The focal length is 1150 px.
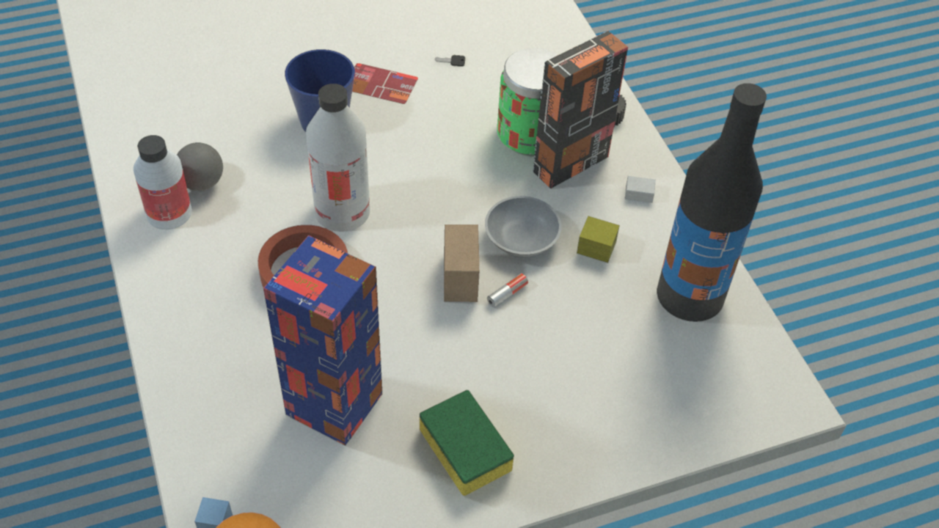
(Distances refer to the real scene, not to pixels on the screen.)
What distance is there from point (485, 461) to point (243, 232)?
414 mm

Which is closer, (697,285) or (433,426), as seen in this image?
(433,426)

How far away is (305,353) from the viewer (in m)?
1.050

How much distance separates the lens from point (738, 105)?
3.435 feet

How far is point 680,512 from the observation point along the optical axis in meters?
2.056

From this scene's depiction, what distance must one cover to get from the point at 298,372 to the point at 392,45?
59.8cm

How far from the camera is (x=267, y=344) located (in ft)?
4.013

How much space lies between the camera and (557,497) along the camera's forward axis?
3.676 feet

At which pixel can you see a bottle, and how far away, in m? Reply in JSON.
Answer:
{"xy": [338, 162], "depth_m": 1.236}

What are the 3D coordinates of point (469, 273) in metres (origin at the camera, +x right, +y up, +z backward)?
(0.000, -0.011, -1.227)

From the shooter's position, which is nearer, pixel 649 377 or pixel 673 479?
pixel 673 479

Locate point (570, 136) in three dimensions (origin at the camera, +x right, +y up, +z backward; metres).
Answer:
(0.116, 0.148, -1.324)

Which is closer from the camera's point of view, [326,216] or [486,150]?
[326,216]

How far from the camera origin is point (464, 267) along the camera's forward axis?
122.7 centimetres

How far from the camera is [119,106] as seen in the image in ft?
4.732

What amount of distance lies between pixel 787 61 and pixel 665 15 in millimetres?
329

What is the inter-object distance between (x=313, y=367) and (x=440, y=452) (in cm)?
15.9

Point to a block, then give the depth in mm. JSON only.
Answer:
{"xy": [212, 512], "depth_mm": 1069}

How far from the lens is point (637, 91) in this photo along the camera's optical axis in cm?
274.9
